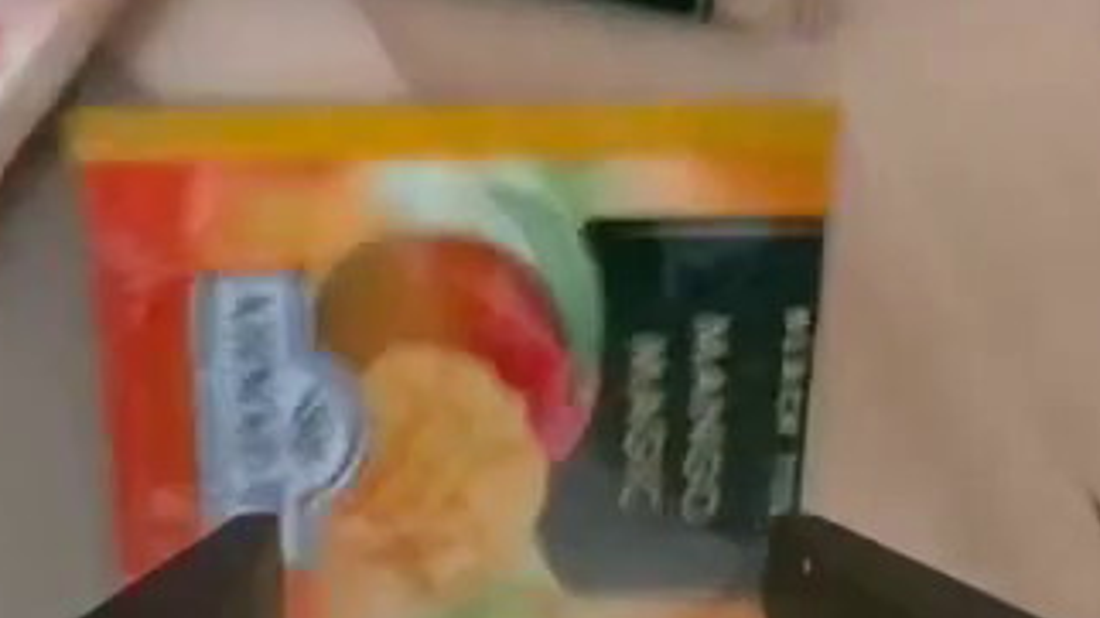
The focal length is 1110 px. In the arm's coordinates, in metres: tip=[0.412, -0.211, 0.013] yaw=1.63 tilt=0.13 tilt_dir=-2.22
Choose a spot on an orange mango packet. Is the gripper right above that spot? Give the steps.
Orange mango packet: pixel (459, 394)
Where the gripper would land: (538, 514)
Gap right in the picture ≈ -0.008 m
Gap up in the picture ≈ 0.014 m
Picture right, in the arm's axes = (cos(yaw), sin(yaw)) = (cos(1.63), sin(1.63)) = (-0.059, 0.998)
Picture up, in the arm's axes = (-sin(yaw), cos(yaw)) = (-0.998, -0.059)
Move = gap right × picture right + gap up × picture up = -0.008 × (-0.059, 0.998) + 0.014 × (-0.998, -0.059) = (-0.013, -0.009) m
Goal = tip + move = (0.412, -0.211) + (-0.013, -0.009) = (0.399, -0.220) m
Distance to move = √((-0.013)² + (-0.009)²) = 0.016 m
Lined up (within 0.02 m)? 0.016 < 0.02, so yes
